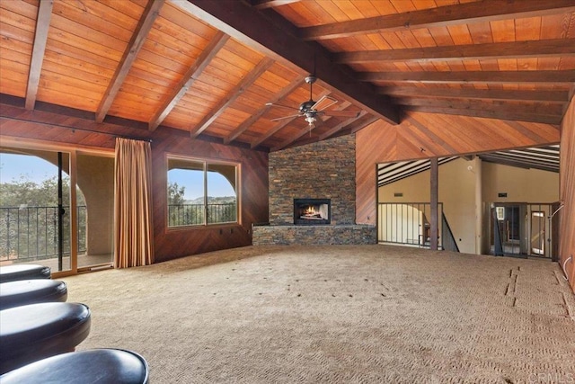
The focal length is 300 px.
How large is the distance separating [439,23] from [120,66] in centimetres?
361

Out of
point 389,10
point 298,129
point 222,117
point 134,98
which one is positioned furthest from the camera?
point 298,129

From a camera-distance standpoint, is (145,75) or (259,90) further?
(259,90)

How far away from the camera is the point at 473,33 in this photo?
3.06 metres

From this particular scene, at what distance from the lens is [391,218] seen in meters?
11.0

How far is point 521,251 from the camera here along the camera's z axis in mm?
10086

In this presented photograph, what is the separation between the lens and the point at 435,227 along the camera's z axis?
6547 mm

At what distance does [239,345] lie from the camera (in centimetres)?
225

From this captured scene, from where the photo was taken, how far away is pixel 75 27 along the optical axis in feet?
10.3

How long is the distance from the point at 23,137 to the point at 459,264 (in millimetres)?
6885

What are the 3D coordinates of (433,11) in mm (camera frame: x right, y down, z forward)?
(1369, -1693, 2768)

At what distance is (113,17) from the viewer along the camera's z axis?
3092 mm

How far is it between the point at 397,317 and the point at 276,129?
15.8 ft

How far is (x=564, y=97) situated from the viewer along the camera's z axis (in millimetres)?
3996

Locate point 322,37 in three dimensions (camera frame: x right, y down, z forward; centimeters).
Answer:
(41, -180, 343)

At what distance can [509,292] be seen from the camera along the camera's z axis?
11.3 ft

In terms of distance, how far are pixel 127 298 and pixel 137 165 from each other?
265cm

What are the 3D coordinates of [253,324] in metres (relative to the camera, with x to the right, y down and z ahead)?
(-0.30, 1.18, 2.64)

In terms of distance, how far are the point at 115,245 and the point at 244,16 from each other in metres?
4.16

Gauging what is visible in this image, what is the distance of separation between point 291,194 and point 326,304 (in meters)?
4.66

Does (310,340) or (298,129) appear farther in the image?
(298,129)

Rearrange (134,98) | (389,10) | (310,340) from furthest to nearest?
1. (134,98)
2. (389,10)
3. (310,340)

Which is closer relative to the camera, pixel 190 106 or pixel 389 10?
pixel 389 10
